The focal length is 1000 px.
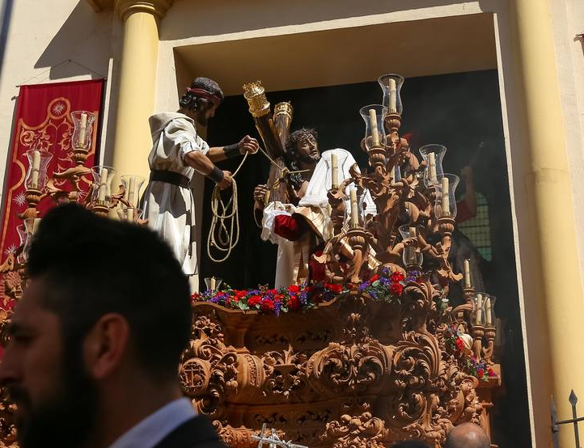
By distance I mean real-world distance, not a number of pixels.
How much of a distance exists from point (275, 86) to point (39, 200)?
11.1 feet

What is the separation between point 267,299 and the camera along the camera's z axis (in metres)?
7.92

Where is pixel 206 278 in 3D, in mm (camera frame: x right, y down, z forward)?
(-833, 531, 9774)

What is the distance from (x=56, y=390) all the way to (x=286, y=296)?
18.6 ft

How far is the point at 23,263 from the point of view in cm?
839

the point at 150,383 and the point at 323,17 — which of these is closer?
the point at 150,383

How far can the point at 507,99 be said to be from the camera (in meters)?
9.03

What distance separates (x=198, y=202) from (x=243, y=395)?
297 centimetres

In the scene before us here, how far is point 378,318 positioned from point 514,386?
2.99 m

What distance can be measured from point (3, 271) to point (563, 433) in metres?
4.93

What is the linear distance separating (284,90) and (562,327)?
446cm

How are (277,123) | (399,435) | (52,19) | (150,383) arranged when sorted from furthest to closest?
(52,19)
(277,123)
(399,435)
(150,383)

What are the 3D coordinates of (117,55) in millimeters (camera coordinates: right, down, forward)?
(-1793, -1734, 10204)

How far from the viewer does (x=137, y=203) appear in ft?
27.9

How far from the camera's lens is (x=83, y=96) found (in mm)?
10203

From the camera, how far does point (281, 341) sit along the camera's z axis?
7998 mm

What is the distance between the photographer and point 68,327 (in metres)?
2.32

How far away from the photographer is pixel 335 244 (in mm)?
7919

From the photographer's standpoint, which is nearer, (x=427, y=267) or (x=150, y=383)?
(x=150, y=383)

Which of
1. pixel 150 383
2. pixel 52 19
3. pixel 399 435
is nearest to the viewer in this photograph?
pixel 150 383

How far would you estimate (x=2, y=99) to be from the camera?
10492 millimetres

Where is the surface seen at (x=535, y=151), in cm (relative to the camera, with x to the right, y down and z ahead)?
(210, -62, 862)

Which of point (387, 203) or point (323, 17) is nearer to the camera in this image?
point (387, 203)
